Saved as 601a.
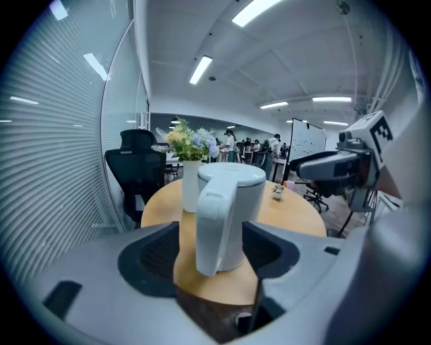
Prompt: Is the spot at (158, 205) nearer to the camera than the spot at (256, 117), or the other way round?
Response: spot at (158, 205)

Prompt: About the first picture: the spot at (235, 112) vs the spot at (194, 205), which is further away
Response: spot at (235, 112)

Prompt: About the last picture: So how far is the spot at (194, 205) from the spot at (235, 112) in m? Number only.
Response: 4.45

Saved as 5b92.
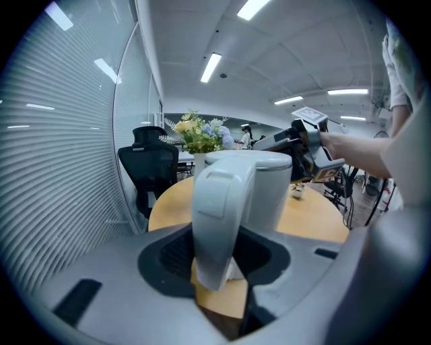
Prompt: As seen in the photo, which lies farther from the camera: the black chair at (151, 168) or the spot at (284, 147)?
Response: black chair at (151, 168)

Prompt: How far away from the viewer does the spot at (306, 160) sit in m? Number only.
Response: 0.17

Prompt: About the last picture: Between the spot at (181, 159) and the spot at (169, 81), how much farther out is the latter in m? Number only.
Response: 0.89

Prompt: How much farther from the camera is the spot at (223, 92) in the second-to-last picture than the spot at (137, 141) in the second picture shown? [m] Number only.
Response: 2.66

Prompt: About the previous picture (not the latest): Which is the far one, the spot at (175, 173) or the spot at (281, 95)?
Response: spot at (281, 95)

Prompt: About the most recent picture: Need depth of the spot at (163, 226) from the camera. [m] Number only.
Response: 0.31

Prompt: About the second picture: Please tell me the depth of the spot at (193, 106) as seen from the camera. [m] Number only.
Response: 3.09

